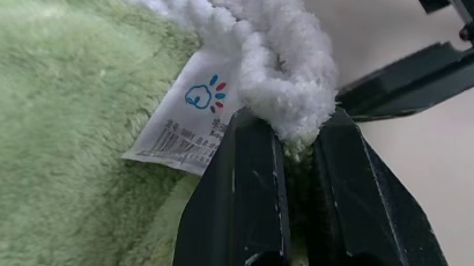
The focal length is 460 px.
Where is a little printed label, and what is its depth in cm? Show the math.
Pixel: (190, 117)
Opposite edges: (163, 164), (232, 62)
Apparent size = sqrt((232 - 163)^2 + (164 - 62)^2) = 123 px
Actual size: about 3.2 cm
Depth = focal length * actual size / apparent size = 460 * 3.2 / 123 = 12.0 cm
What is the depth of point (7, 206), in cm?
9.7
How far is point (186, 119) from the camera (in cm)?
11.4
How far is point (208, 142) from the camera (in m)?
0.108
